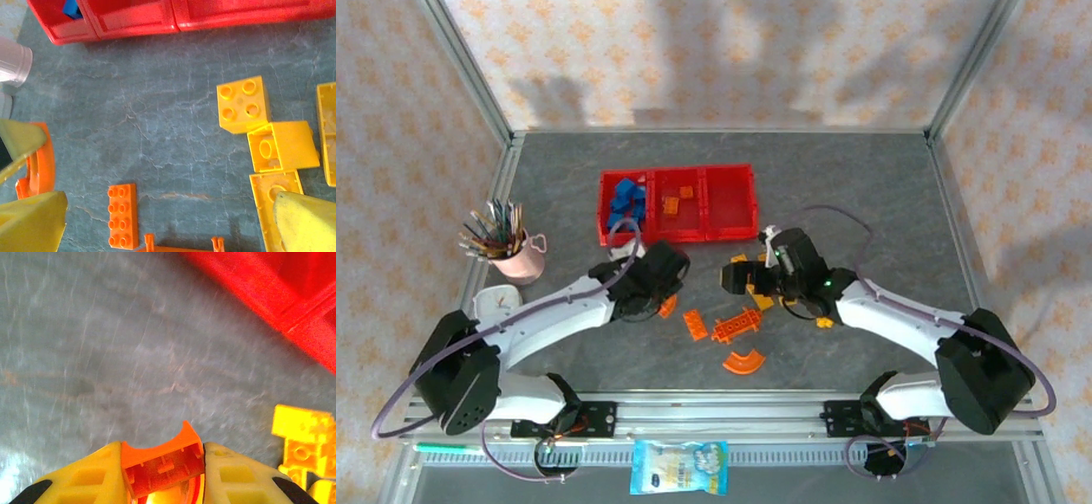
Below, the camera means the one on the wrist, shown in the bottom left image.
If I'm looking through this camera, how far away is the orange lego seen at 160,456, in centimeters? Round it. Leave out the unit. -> 8
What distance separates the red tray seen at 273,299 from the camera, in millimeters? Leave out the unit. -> 174
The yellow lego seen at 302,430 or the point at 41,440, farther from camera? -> yellow lego seen at 302,430
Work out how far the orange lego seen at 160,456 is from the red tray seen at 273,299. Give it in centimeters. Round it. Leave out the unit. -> 16
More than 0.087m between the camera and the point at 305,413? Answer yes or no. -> Yes.
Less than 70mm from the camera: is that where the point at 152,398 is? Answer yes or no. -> No.
